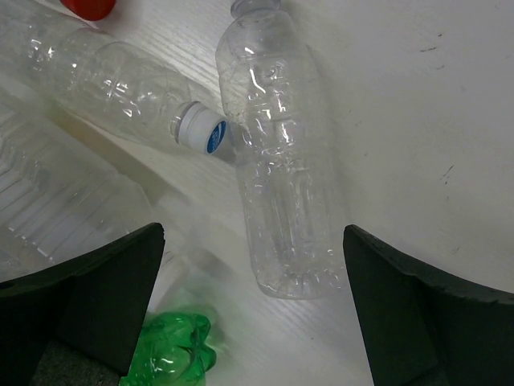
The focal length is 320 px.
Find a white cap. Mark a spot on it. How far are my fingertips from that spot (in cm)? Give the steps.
Where the fingertips would meet: pixel (251, 231), depth ≈ 14.9 cm
White cap: pixel (202, 128), depth ≈ 20.8 cm
Ahead = object depth − fingertip depth = 20.8 − 14.9 = 5.9 cm
Right of the fingertips ≈ -3.5 cm
Down from the fingertips ≈ -6.0 cm
Total distance = √(ahead² + right² + down²) = √(5.9² + (-3.5)² + (-6.0)²) = 9.1 cm
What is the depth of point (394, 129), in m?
0.224
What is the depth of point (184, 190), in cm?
25.9
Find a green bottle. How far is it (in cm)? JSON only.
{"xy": [172, 355], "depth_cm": 22.1}
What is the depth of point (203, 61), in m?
0.245
